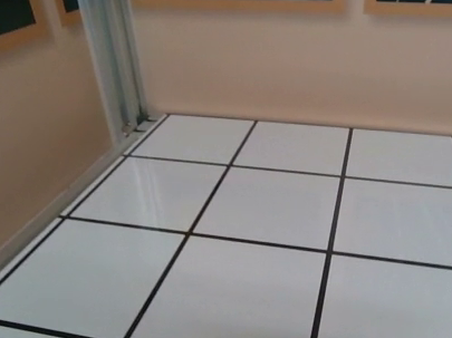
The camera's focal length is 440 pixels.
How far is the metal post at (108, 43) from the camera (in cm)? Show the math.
True size: about 4.9 cm
Endpoints: (89, 48), (133, 37)
Size in pixels = sqrt((133 - 89)^2 + (48 - 37)^2) = 45 px
Distance = focal length * true size / size in pixels = 440 * 4.9 / 45 = 47.9 cm
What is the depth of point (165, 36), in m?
0.485
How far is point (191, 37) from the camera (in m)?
0.479
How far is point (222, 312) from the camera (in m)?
0.254
